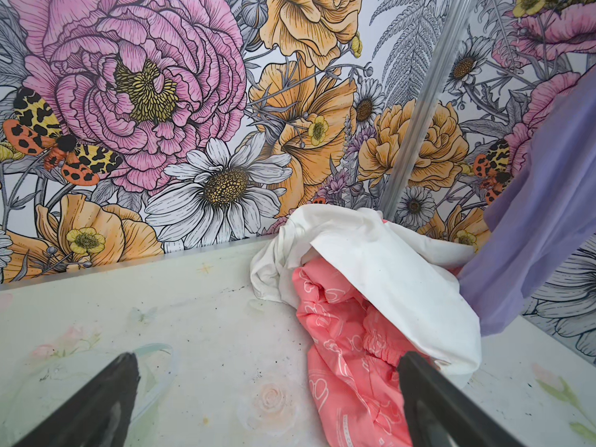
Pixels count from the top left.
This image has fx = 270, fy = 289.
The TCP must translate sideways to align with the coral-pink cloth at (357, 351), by thirteen centimetres to the right.
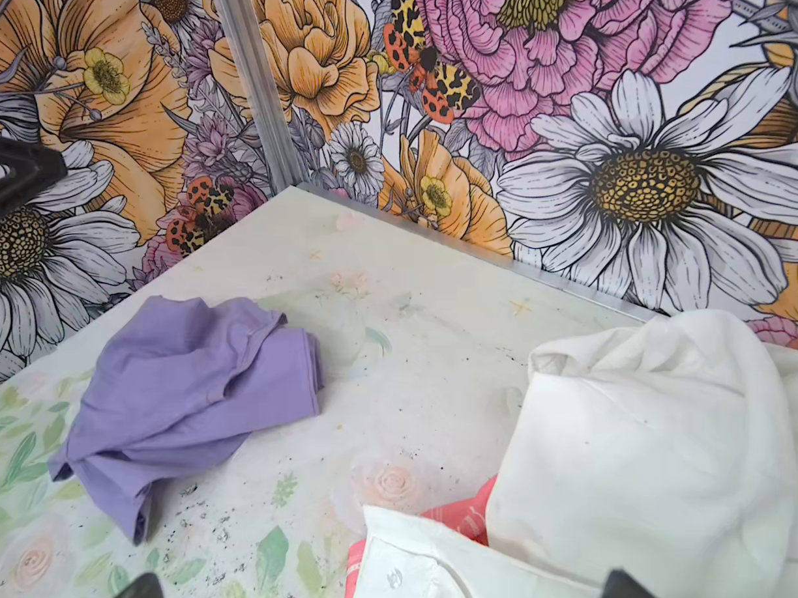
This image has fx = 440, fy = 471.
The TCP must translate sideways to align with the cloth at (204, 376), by eighteen centimetres to the left.
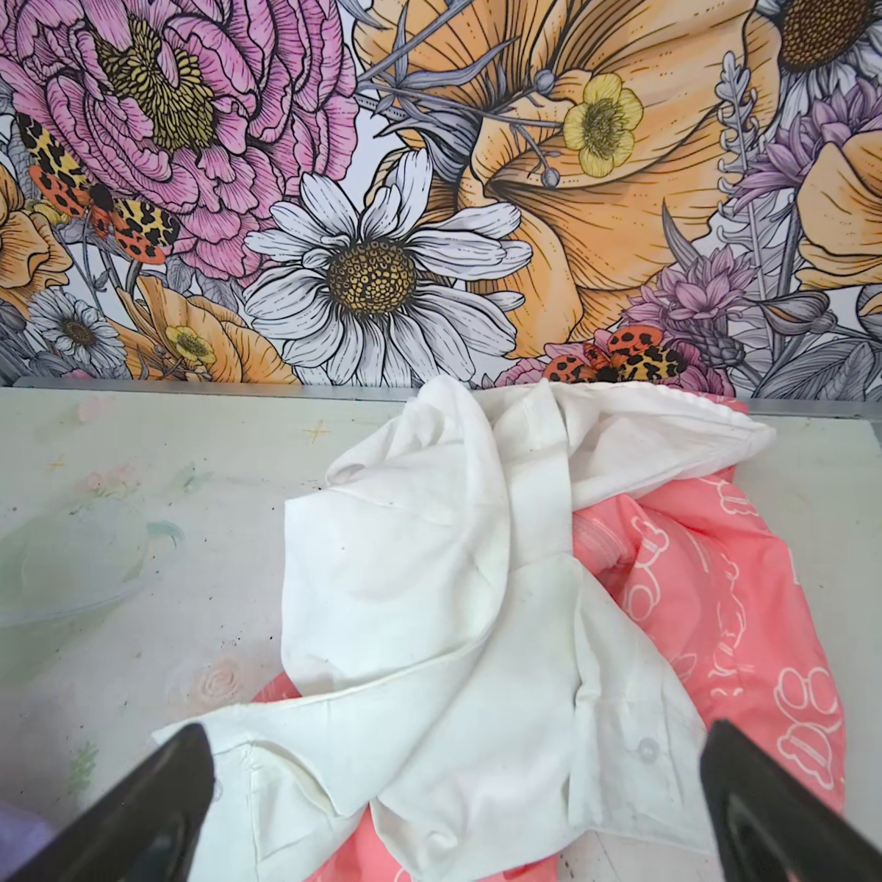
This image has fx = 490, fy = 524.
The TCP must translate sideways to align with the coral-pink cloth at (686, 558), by fifteen centimetres to the right.
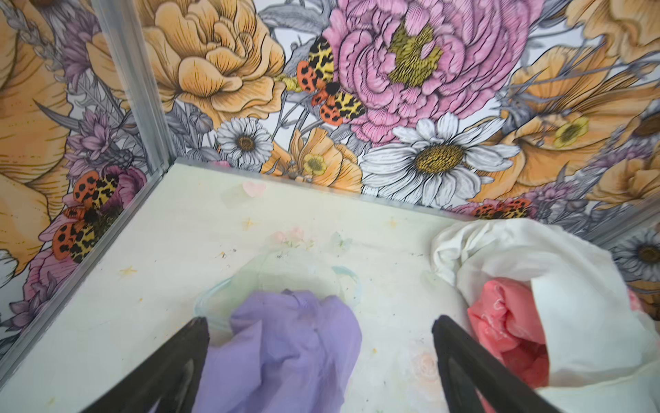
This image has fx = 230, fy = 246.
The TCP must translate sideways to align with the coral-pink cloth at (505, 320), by thirty-one centimetres to the right.
